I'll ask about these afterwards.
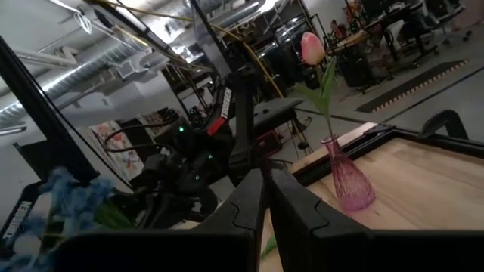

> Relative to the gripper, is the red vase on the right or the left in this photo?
right
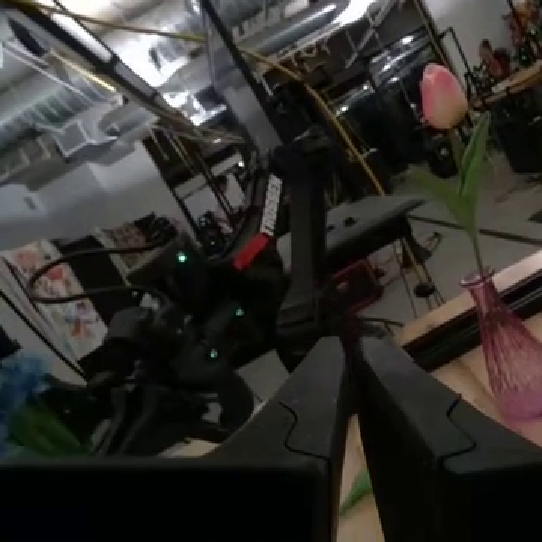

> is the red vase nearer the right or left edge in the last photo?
right
